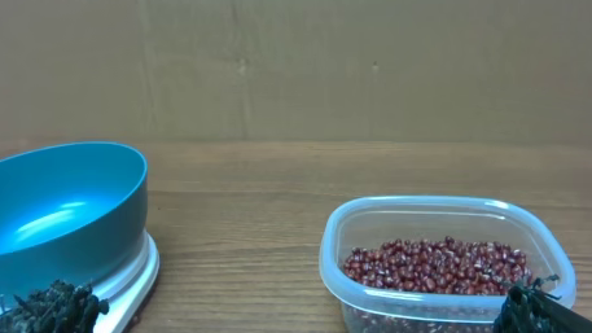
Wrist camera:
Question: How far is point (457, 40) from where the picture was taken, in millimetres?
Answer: 547 millimetres

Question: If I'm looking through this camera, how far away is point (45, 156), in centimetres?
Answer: 39.3 centimetres

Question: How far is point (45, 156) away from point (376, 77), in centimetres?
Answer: 41.3 centimetres

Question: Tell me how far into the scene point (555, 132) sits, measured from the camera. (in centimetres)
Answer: 58.0 centimetres

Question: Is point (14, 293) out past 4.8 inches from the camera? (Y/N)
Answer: Y

